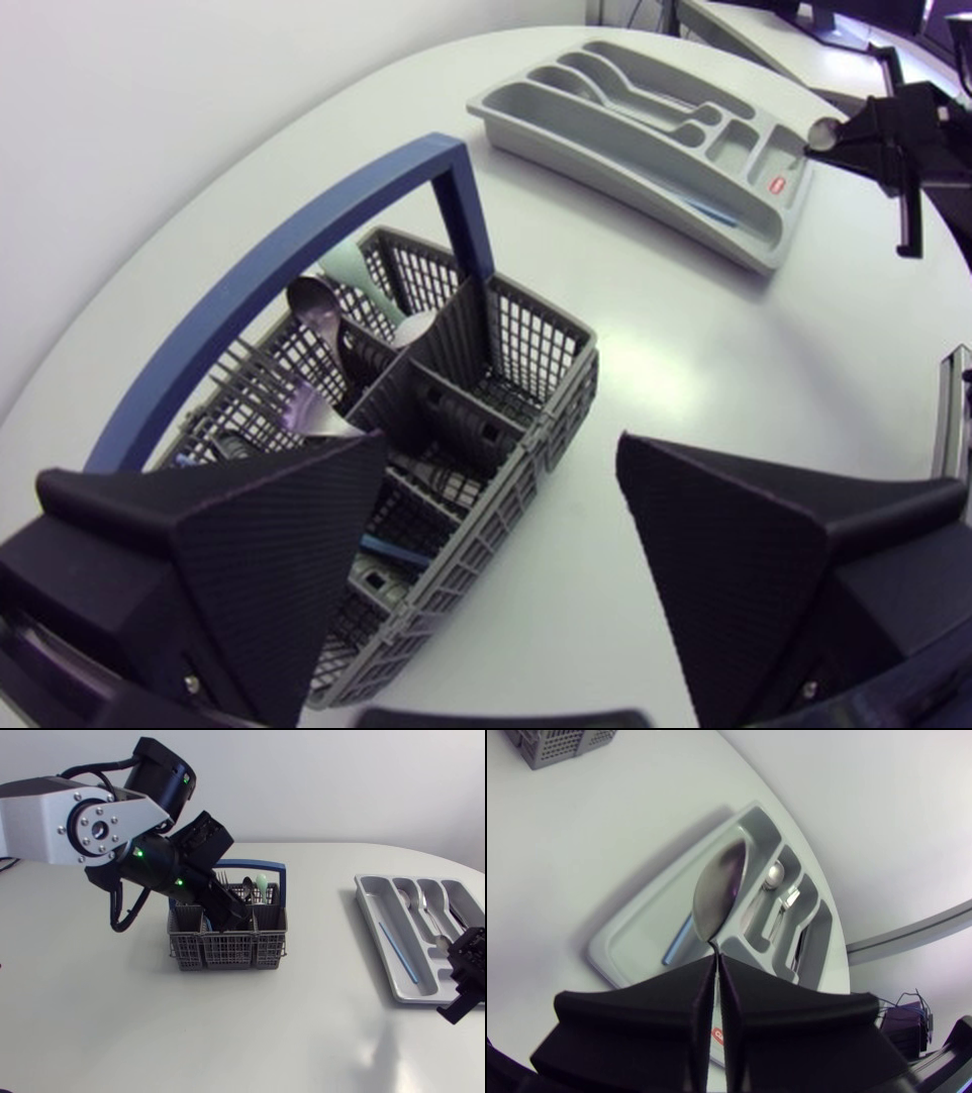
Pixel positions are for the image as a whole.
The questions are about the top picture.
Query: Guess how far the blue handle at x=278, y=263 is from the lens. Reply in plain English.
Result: The blue handle at x=278, y=263 has a depth from the camera of 12.0 centimetres.
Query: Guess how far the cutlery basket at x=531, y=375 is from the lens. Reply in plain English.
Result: The cutlery basket at x=531, y=375 has a depth from the camera of 29.2 centimetres.
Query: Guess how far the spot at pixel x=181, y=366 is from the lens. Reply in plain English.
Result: The spot at pixel x=181, y=366 has a depth from the camera of 10.5 centimetres.
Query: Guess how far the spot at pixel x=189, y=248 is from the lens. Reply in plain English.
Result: The spot at pixel x=189, y=248 has a depth from the camera of 45.0 centimetres.
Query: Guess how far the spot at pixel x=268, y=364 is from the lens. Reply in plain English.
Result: The spot at pixel x=268, y=364 has a depth from the camera of 22.3 centimetres.
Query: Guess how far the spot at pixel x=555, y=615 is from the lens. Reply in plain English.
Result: The spot at pixel x=555, y=615 has a depth from the camera of 25.7 centimetres.
